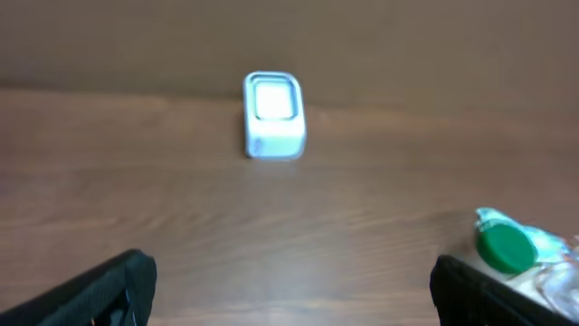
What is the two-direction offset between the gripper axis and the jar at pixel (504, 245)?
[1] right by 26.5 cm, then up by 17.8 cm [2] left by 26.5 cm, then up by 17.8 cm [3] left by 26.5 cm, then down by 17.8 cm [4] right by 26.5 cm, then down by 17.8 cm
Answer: [4] right by 26.5 cm, then down by 17.8 cm
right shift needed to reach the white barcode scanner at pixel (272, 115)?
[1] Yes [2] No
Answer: [2] No
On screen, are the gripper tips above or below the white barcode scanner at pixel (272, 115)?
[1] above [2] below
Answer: [2] below
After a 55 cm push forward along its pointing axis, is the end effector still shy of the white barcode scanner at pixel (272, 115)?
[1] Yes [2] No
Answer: [2] No
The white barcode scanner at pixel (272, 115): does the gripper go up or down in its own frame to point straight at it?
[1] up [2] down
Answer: [2] down
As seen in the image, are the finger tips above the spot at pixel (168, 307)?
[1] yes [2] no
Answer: [1] yes
